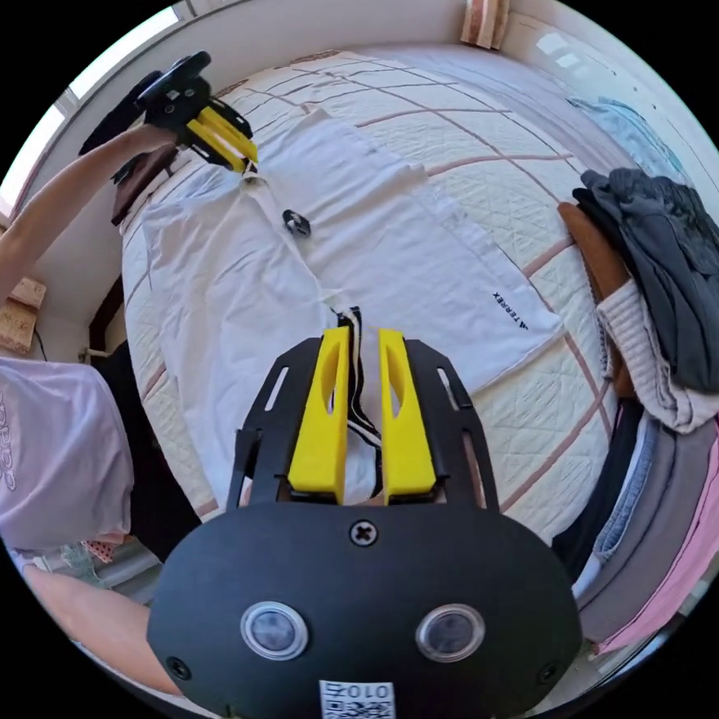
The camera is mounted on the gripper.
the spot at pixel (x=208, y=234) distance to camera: 270 millimetres
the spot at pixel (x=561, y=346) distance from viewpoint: 208 millimetres
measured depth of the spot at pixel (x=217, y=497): 208 millimetres
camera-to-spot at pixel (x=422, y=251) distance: 238 millimetres
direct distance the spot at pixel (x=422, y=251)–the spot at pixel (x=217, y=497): 367 millimetres
